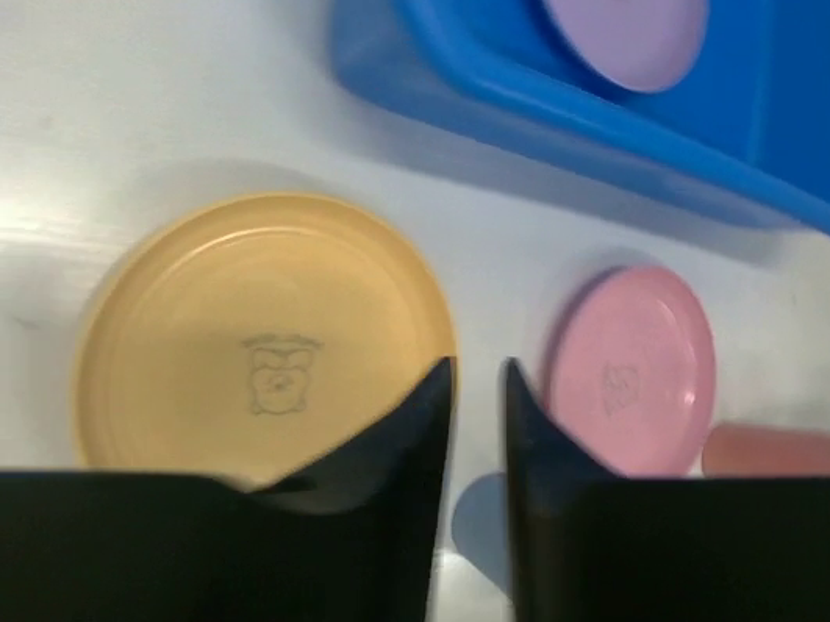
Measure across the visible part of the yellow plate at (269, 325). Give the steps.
Actual span ~ 18.6 cm
Edges: (77, 435), (411, 247)
Span in pixels = sqrt((411 - 77)**2 + (435 - 247)**2) = 383 px
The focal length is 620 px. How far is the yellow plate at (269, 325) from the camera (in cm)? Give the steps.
Depth = focal length * actual span / span in pixels = 620 * 18.6 / 383 = 30.1 cm
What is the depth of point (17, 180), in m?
0.262
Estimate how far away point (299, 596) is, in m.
0.049
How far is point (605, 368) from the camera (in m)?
0.492
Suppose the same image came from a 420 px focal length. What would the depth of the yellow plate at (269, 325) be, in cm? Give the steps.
Depth = focal length * actual span / span in pixels = 420 * 18.6 / 383 = 20.4 cm
